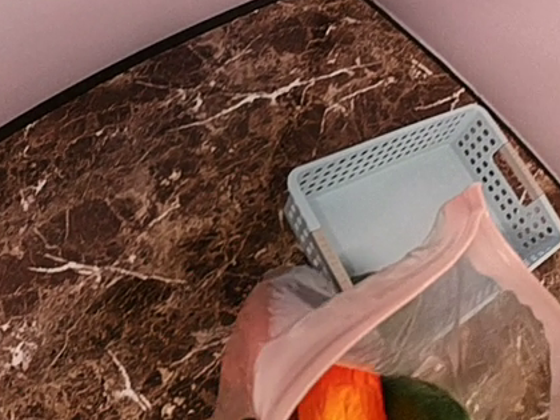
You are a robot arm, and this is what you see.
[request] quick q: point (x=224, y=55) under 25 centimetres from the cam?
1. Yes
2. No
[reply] 2. No
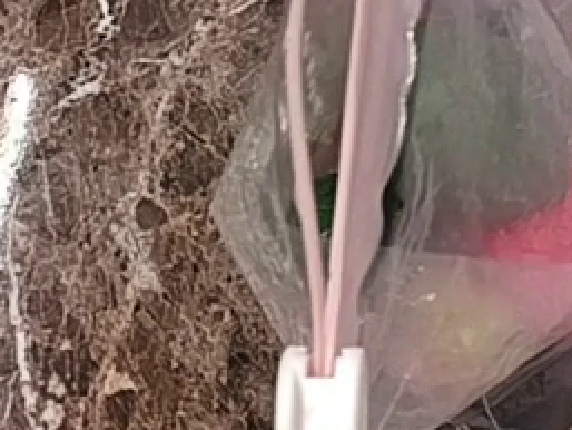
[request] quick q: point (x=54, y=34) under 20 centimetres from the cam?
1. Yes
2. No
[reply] 2. No
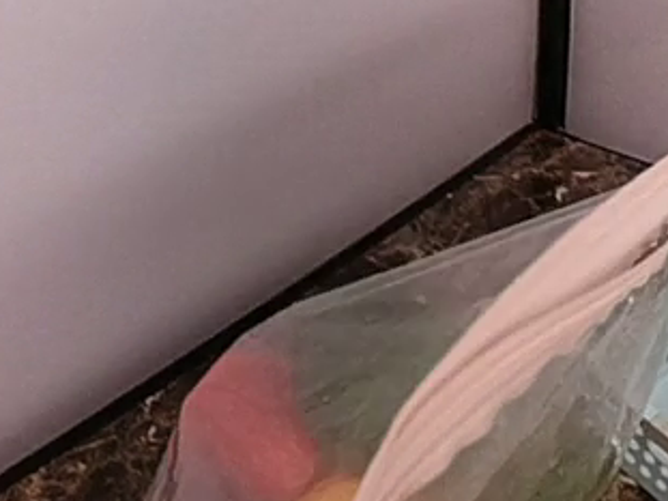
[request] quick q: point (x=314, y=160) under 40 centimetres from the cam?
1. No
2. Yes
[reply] 1. No
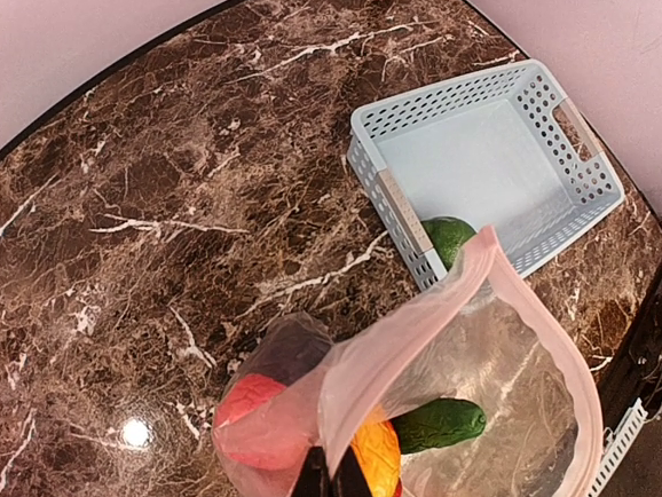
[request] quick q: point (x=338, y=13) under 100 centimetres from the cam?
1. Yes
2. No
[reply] 1. Yes
